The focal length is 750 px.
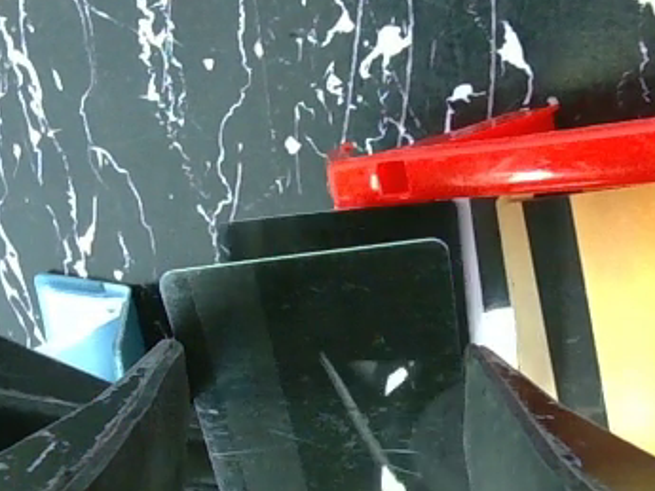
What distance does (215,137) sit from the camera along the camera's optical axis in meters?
0.30

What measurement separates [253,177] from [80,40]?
4.40 inches

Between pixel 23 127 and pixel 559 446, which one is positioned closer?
pixel 559 446

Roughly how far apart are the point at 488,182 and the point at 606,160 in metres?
0.02

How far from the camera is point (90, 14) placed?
323 millimetres

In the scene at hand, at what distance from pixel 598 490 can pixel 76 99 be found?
318mm

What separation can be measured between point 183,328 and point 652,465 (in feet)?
0.28

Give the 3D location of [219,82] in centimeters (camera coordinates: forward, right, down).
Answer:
(28.7, -4.1, -6.2)

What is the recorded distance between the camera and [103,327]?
33.9 centimetres

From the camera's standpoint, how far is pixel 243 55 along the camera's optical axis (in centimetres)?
27.5

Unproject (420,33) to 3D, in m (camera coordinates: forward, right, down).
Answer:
(0.229, 0.028, -0.065)

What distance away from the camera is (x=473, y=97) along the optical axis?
0.22 metres

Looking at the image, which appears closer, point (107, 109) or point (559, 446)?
point (559, 446)

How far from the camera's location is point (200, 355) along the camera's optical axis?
14.3 centimetres

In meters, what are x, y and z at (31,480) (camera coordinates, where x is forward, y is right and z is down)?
(0.081, -0.032, 0.026)

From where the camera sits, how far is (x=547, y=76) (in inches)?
8.19

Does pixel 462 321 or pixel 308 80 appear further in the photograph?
pixel 308 80

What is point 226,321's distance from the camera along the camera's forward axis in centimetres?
14.0

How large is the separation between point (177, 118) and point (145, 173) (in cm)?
3.6

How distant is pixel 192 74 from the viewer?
0.29m

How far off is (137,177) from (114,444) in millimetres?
253

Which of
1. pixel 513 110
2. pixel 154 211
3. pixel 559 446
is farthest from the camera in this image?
pixel 154 211

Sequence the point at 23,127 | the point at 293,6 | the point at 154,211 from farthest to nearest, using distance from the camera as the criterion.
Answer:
1. the point at 23,127
2. the point at 154,211
3. the point at 293,6
